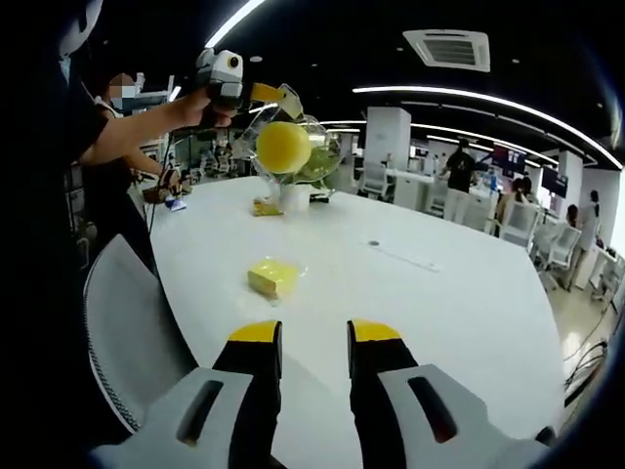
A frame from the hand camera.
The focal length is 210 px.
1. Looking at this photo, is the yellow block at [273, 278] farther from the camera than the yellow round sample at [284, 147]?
Yes.
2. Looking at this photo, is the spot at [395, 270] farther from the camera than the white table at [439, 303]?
Yes.
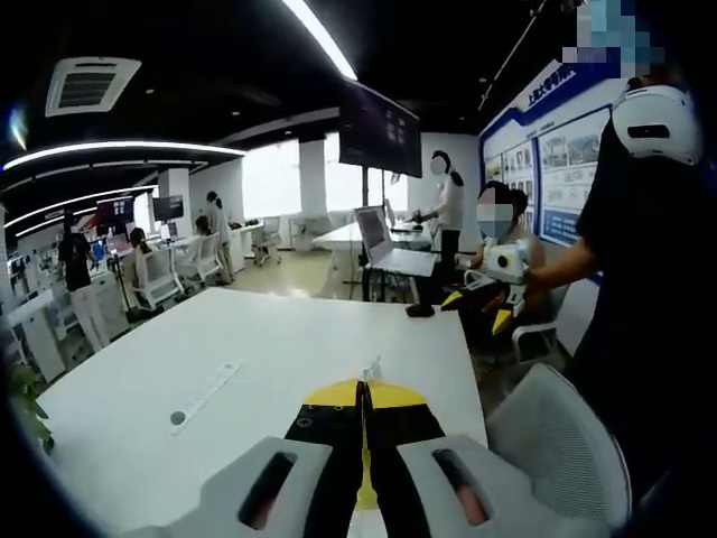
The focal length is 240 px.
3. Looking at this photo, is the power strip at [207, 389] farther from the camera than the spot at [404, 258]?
No.
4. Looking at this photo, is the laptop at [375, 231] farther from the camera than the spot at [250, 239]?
No.
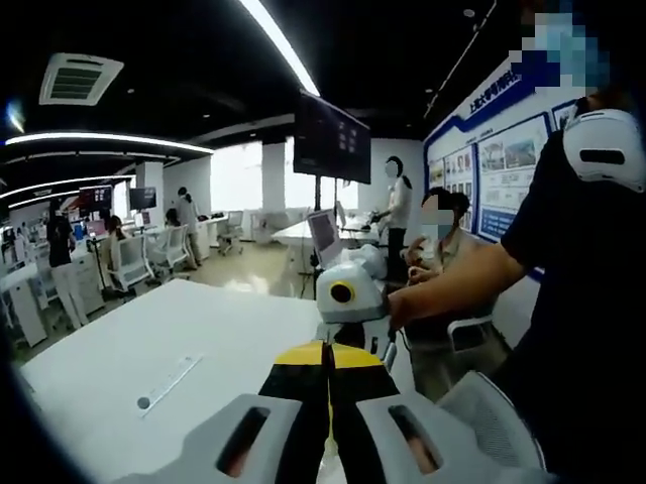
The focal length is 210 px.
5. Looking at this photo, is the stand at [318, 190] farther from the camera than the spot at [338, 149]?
Yes.
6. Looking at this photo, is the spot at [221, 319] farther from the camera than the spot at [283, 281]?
No.
